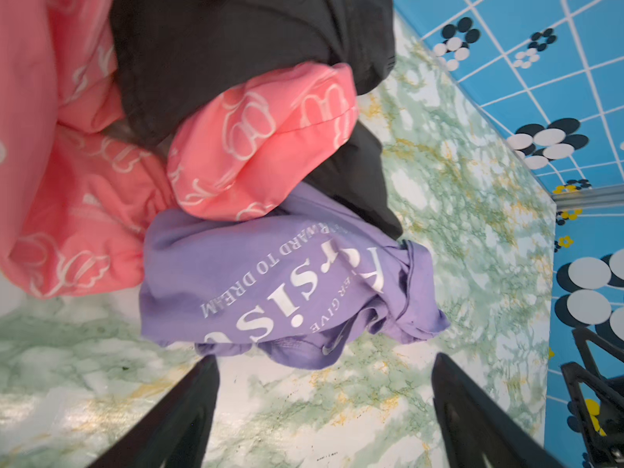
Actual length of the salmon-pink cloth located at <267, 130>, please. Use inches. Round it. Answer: 6 in.
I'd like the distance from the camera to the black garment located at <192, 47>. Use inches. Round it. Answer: 7 in.
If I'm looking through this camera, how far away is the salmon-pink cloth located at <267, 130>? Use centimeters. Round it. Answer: 17 cm.
